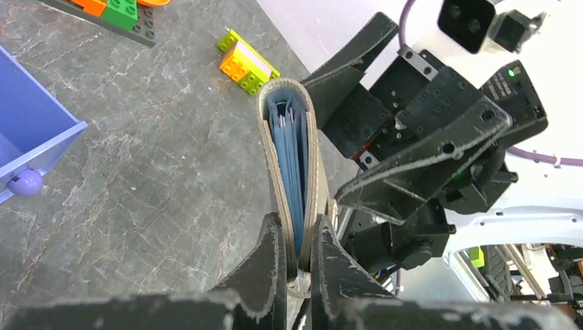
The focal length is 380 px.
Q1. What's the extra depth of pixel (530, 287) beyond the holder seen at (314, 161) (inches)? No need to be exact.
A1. About 46 inches.

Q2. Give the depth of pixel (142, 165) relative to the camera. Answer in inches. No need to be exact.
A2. About 14 inches.

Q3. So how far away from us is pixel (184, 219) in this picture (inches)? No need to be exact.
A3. About 15 inches.

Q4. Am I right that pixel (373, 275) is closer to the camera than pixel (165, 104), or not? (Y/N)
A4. N.

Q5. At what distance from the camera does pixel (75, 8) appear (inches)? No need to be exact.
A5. About 15 inches.

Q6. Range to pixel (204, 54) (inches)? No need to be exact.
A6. About 20 inches.

